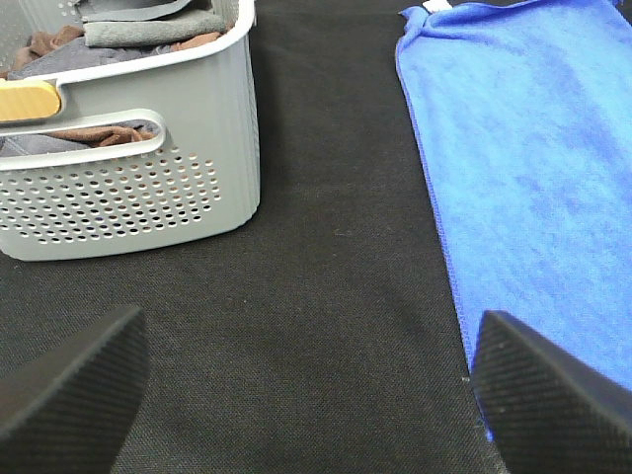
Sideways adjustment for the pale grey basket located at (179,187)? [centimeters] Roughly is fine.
left by 10
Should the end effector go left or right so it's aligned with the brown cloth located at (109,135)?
left
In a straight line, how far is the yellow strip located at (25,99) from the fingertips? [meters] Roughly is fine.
0.25
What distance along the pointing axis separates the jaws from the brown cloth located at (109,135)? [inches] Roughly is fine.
14
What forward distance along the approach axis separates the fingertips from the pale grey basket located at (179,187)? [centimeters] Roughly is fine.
27
